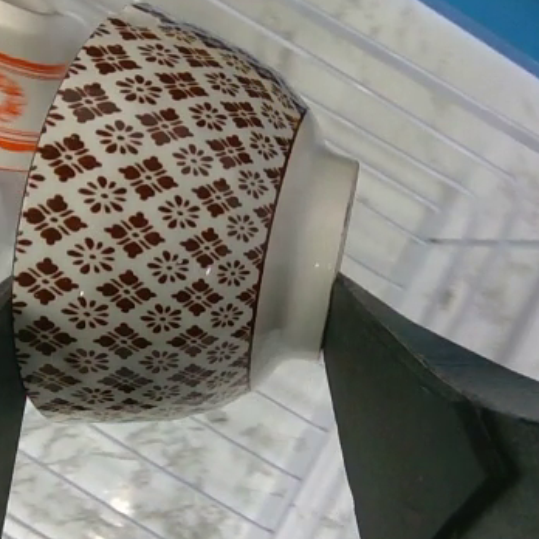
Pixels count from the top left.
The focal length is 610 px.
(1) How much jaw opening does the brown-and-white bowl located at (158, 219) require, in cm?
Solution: ~6.9 cm.
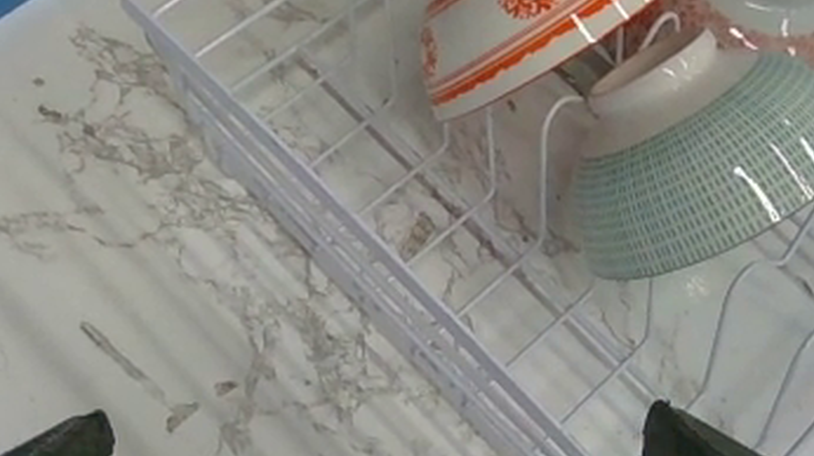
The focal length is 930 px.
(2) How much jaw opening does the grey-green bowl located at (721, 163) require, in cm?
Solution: ~10.1 cm.
